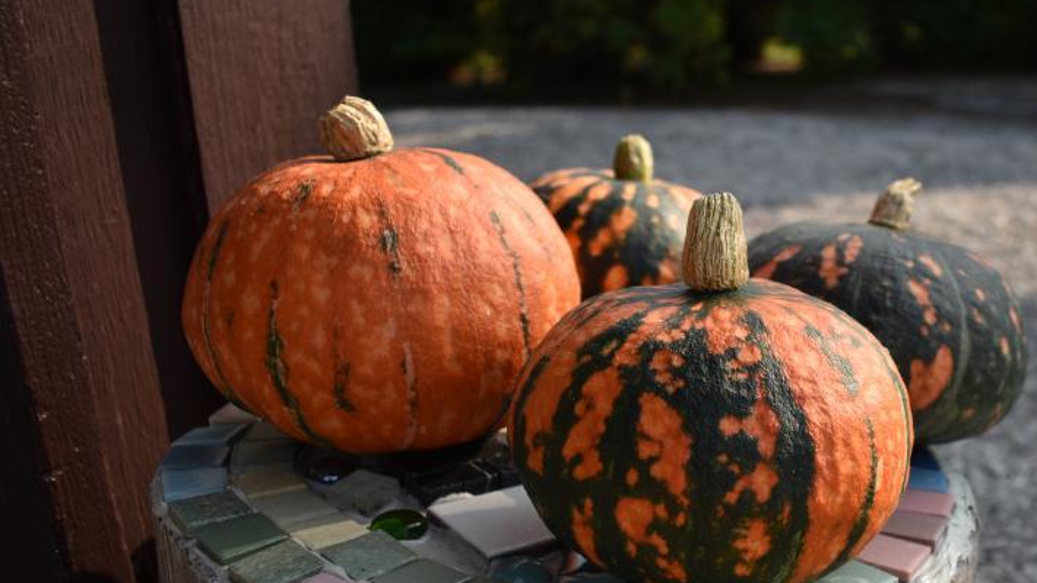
1. How far is the square tile located at (495, 522) from me, looking through this camera? A rough figure will do.
752 mm
2. How far is the pumpkin located at (713, 425) from me, looking through this camera? A rough figure will do.
653 mm
3. How far is the orange pumpkin located at (376, 292) from me, looking through this camera? A rough figure will do.
751 mm
4. How far is pixel (700, 531) from me, looking through this camera? A rough figure will do.
651 mm
5. How far is pixel (454, 398) from me, looking through this camera? A rough figure will do.
775 mm
6. How far is pixel (41, 38) from me, looking through this camera? A rough figure will do.
819 mm
7. Estimate how far the pumpkin located at (713, 425) lies from the square tile located at (495, 522) in the physical scene. A rough figure will do.
146 mm
8. How far are pixel (41, 38) and the orange pumpkin located at (376, 292) from each other? A rough figure will do.
236 mm
